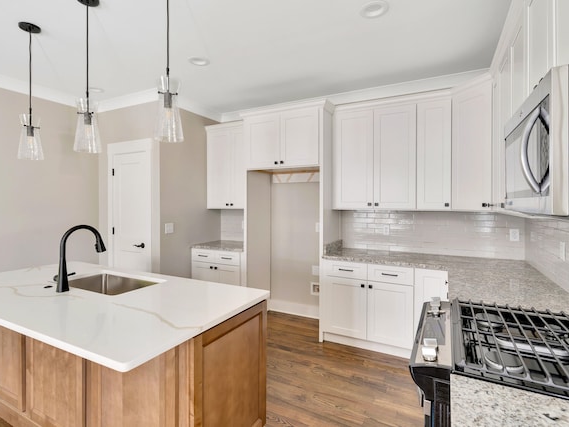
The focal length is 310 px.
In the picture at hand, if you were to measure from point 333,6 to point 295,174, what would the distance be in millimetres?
2141

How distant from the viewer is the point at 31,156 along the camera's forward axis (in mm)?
2372

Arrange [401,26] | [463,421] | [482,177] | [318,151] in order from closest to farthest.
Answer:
[463,421] → [401,26] → [482,177] → [318,151]

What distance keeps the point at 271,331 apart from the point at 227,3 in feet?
10.1

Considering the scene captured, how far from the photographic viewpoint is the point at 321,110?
10.4 ft

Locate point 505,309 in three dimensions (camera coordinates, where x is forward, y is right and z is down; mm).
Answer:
(1369, 991, 430)

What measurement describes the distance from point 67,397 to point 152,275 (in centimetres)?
84

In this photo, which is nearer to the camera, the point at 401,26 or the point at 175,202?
the point at 401,26

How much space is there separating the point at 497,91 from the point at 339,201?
1649 mm

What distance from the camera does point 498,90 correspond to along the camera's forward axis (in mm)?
2260

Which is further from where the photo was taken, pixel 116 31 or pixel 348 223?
pixel 348 223

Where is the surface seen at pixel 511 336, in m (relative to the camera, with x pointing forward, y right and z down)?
(1.04, 0.77, 0.42)

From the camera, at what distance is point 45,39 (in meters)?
2.49

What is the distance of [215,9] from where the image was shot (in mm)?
2075

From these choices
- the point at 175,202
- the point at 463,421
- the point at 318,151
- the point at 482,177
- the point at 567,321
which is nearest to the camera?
the point at 463,421

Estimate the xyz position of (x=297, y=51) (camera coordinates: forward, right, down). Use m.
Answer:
(2.62, 0.11, -1.37)

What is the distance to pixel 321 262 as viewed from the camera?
3.21m

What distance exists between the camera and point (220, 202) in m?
4.15

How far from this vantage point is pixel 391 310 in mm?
2873

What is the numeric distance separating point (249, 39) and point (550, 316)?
256 cm

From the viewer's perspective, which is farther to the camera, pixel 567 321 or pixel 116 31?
pixel 116 31

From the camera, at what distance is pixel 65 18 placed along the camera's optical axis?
220 cm

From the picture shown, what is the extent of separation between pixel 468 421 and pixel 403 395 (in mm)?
1810
